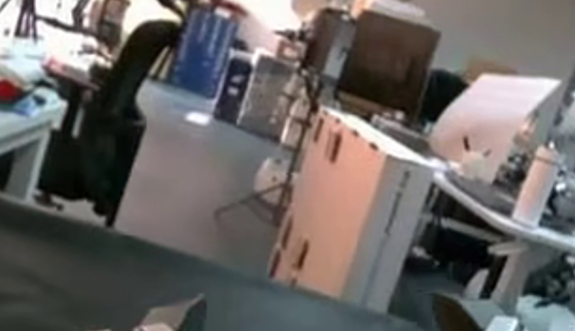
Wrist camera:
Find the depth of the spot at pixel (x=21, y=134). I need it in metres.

0.985 m

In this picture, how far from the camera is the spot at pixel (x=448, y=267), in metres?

3.995 m

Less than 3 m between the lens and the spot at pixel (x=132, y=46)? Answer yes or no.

yes

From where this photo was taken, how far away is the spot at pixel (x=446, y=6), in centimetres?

703.2 cm

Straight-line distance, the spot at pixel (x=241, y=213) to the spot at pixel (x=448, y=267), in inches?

55.9 in

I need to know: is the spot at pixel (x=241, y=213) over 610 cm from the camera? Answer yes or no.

no

